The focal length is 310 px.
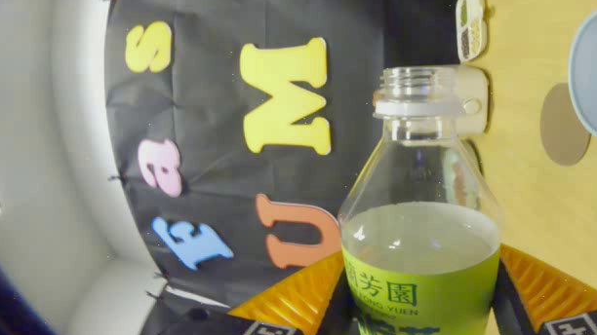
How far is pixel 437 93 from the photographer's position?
9.8 cm

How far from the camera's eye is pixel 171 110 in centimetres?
98.3

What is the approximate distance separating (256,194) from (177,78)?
0.49m

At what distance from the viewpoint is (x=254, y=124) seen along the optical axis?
895 millimetres

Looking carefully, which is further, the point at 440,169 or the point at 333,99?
the point at 333,99

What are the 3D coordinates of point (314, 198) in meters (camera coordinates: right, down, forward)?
(0.044, 0.103, 0.925)

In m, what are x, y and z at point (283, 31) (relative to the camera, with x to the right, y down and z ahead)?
(-0.063, -0.406, 0.776)

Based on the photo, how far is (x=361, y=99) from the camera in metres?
0.78

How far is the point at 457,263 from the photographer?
9.3 cm

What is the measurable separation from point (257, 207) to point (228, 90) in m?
0.42

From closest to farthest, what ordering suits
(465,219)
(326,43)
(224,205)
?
1. (465,219)
2. (326,43)
3. (224,205)

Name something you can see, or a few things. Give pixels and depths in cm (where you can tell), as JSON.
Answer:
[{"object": "bottle", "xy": [418, 249], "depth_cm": 9.8}, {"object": "coaster", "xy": [563, 128]}, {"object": "little divided tray", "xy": [471, 22]}]

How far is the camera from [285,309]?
105 mm

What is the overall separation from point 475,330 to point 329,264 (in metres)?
0.07

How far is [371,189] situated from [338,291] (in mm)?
51

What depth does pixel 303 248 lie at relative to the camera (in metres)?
1.02

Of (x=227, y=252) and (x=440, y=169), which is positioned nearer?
(x=440, y=169)

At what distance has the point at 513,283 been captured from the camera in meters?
0.09
